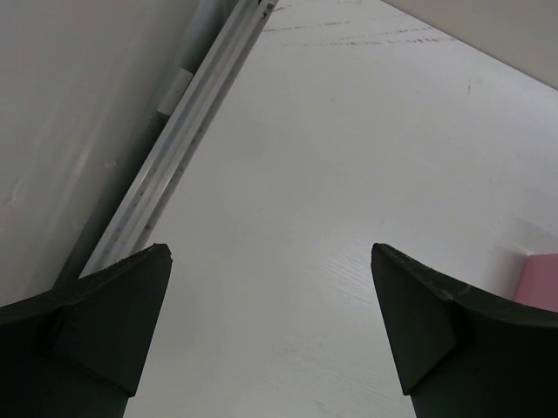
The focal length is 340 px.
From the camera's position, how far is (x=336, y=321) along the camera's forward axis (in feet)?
1.31

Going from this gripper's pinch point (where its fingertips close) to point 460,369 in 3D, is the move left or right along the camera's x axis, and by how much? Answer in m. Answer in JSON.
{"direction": "right", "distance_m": 0.047}

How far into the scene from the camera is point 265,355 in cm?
38.5

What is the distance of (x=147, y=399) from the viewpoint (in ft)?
1.19

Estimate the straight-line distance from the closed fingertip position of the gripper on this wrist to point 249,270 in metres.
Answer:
0.26

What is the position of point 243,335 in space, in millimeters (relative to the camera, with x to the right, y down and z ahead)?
(-43, 138, 386)

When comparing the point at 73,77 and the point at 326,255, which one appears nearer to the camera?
the point at 73,77

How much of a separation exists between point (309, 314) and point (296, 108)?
0.26 m

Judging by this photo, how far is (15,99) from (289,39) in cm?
32.8

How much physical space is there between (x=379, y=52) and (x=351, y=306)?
1.126ft

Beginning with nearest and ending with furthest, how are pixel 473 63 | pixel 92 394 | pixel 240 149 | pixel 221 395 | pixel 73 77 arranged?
pixel 92 394, pixel 73 77, pixel 221 395, pixel 240 149, pixel 473 63

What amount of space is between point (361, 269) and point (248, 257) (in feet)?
0.45

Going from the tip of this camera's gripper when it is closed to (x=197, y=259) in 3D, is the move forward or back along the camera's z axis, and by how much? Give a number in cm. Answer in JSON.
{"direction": "forward", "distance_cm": 24.5}

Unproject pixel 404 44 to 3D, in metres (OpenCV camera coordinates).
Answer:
(0.172, -0.238, 0.475)

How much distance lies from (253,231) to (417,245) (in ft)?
0.68

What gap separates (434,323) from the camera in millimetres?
90

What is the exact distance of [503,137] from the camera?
469 mm

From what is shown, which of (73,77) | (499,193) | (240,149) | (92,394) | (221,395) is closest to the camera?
(92,394)

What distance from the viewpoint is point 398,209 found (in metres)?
0.43

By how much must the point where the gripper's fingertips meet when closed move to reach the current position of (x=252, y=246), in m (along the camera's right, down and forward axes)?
(-0.029, 0.023, 0.255)

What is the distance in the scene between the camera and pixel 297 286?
0.40 metres

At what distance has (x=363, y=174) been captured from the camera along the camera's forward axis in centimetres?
43.6

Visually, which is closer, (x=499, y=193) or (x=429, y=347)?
(x=429, y=347)

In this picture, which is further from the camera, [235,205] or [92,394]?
[235,205]

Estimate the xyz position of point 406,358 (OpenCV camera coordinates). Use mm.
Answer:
(41, 47, 110)

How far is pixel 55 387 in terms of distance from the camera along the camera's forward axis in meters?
0.08

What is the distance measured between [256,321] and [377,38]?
0.41m
